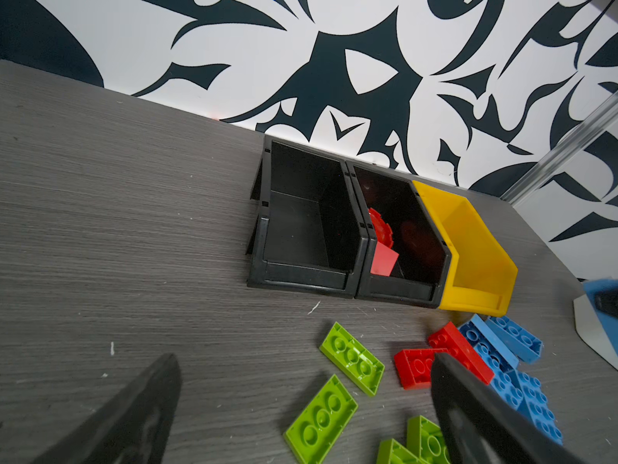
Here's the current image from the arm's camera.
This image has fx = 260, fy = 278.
Query: What is the direct line distance between the point at 599,50 and the point at 257,323? (in centimeters) Round it.
Result: 83 cm
Query: Please tell me whether the point at 452,150 or the point at 257,323 is farther from the camera.
Result: the point at 452,150
Query: Which is nearer in depth, the point at 599,50 or the point at 23,197?
Result: the point at 23,197
